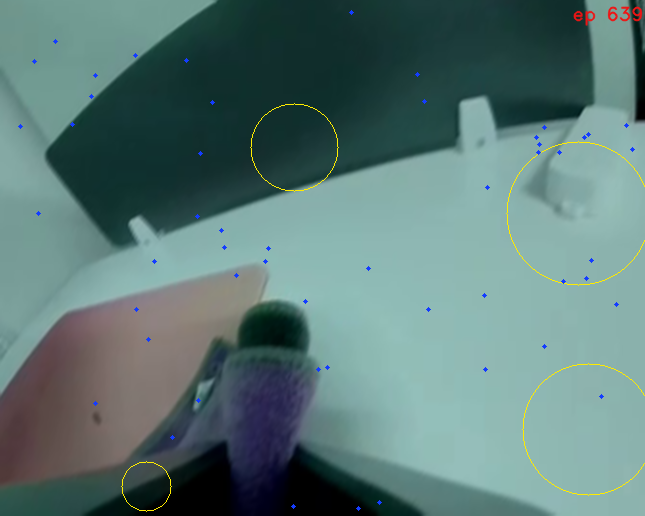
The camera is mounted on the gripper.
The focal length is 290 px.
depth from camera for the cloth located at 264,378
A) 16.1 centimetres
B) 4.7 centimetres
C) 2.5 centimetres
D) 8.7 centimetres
D
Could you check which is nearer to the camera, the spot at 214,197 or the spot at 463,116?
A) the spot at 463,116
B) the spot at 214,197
A
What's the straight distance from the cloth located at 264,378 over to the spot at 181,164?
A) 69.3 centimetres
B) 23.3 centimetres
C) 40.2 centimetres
C
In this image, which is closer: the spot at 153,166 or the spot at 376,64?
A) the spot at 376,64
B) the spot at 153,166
A
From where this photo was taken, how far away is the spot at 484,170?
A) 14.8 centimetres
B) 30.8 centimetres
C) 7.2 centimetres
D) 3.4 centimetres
B
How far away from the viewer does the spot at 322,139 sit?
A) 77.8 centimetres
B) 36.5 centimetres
B
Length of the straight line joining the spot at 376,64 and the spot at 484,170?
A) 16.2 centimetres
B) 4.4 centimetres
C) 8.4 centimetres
A
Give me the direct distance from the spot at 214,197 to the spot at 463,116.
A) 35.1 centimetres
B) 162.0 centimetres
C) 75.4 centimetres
A
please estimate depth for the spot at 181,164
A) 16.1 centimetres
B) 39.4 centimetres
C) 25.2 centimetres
B
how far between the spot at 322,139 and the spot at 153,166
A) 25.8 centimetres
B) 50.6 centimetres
A
